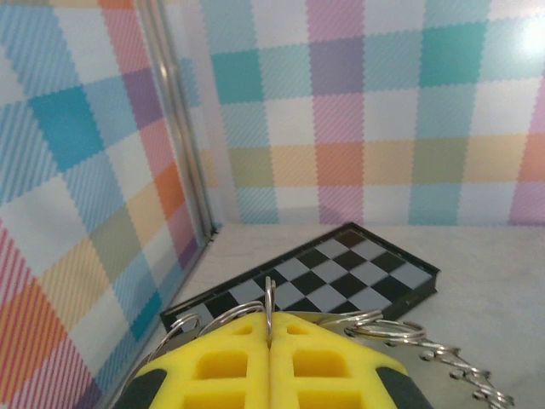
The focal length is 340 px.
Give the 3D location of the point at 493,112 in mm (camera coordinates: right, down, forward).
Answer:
(368, -153, 540)

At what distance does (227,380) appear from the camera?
6.1 cm

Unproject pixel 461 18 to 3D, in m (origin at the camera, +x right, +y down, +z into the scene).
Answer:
(0.288, -0.279, 0.493)

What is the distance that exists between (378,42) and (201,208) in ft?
1.515

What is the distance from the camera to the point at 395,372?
62 millimetres

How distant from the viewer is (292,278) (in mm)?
494

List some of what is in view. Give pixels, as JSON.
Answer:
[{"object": "floppy keyring", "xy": [381, 325]}]

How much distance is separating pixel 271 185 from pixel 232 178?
3.22 inches

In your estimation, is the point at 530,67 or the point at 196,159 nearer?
the point at 530,67

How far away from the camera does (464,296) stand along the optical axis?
471 mm

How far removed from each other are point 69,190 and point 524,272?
647mm

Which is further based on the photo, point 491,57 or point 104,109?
point 491,57

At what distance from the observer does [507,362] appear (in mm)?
380

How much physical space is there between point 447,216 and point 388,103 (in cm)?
25.0

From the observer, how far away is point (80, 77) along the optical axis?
42.3 centimetres

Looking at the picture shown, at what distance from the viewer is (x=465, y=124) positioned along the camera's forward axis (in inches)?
21.96

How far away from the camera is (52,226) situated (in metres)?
0.382

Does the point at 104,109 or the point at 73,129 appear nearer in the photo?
the point at 73,129
